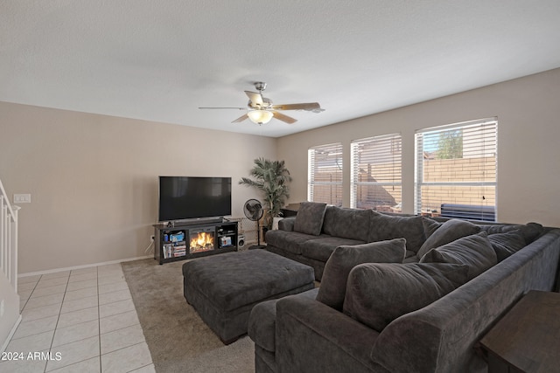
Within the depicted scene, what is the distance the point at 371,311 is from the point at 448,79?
115 inches

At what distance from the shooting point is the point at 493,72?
2715mm

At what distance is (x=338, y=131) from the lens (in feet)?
16.4

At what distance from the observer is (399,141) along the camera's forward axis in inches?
159

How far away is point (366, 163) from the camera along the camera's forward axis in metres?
4.58

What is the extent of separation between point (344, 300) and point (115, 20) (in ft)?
7.91

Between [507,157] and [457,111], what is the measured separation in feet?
2.72

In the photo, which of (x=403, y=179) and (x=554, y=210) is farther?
(x=403, y=179)

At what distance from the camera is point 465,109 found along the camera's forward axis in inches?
129

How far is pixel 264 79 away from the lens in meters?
2.87

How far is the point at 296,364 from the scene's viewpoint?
1.31 metres

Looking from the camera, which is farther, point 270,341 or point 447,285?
point 270,341

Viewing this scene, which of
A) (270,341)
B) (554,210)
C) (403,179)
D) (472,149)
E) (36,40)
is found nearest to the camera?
(270,341)

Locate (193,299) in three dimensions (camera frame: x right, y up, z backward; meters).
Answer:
(-0.89, -1.17, -2.64)

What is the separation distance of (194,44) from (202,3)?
53 centimetres

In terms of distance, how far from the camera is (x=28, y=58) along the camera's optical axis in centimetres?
234

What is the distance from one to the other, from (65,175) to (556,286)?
244 inches

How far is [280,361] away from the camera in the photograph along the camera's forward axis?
4.64 feet

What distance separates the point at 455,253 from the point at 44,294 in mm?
4321

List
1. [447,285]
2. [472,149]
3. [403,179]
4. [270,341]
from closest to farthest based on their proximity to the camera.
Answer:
[447,285]
[270,341]
[472,149]
[403,179]

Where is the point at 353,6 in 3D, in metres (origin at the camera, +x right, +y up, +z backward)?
(0.49, 1.21, -1.71)

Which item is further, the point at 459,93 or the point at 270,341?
the point at 459,93

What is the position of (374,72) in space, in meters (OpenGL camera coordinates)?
(1.01, 1.22, -2.70)
